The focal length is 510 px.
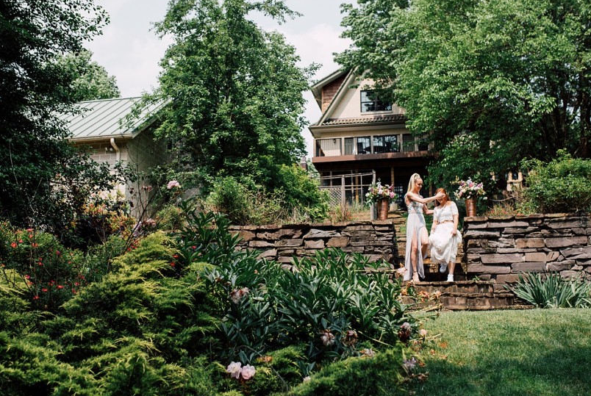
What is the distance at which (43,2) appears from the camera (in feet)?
32.3

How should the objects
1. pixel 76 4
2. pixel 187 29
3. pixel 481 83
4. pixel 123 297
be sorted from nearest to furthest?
pixel 123 297
pixel 76 4
pixel 481 83
pixel 187 29

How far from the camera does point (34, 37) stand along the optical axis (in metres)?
9.49

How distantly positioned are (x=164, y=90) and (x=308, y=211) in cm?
808

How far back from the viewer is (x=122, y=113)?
57.9ft

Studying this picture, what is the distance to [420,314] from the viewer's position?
581 centimetres

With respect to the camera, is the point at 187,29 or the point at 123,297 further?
the point at 187,29

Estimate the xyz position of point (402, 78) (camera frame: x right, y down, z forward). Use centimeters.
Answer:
(336, -373, 1615)

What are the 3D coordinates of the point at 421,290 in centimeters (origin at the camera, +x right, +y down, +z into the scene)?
(188, 138, 755)

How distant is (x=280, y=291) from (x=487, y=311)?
397cm

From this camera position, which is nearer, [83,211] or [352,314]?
[352,314]

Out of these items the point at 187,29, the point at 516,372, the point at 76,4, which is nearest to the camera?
the point at 516,372

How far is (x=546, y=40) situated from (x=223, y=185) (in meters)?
8.41

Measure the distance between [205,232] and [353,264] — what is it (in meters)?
1.52

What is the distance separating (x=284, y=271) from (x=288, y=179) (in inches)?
443

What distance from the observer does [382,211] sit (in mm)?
10415

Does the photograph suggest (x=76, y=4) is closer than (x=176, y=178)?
Yes

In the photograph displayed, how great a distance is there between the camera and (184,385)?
122 inches

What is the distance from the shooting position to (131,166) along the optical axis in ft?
36.4

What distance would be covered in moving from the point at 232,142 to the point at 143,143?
3451 mm

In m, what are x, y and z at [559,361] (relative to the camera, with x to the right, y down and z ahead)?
(2.24, 1.39, 4.30)

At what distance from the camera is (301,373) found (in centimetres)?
347

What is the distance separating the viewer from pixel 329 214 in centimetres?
988
